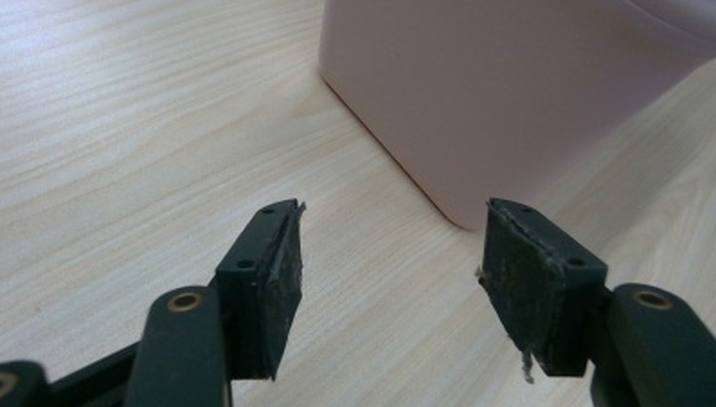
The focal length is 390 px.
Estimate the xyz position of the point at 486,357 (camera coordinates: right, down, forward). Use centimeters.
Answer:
(5.8, 7.0, 17.6)

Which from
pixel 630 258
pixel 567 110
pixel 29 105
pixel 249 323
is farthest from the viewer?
pixel 630 258

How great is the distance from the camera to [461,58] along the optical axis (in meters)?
0.152

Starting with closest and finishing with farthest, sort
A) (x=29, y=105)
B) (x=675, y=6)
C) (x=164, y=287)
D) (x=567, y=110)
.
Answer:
(x=675, y=6), (x=567, y=110), (x=164, y=287), (x=29, y=105)

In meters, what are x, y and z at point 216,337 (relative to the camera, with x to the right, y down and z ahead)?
(-0.021, 0.020, 0.059)

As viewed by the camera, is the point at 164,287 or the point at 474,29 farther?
the point at 164,287

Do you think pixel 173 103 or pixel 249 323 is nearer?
pixel 249 323

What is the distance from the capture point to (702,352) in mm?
53

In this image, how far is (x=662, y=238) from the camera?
0.781ft

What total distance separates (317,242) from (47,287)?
0.354ft

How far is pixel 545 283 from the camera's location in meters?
0.072

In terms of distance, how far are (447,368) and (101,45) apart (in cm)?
24.6

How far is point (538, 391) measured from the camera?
17.4cm

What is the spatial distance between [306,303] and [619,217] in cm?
20.0

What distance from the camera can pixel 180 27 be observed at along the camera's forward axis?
0.237m

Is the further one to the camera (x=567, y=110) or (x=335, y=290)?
(x=335, y=290)

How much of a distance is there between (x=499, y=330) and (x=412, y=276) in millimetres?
48

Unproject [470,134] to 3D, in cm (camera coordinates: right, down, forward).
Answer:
(4.8, -3.0, 16.6)

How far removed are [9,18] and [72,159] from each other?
0.338 ft

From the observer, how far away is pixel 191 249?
17.2 cm

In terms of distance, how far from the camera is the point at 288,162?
0.206 m

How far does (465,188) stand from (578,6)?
0.091m

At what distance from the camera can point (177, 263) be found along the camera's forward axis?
6.60 inches
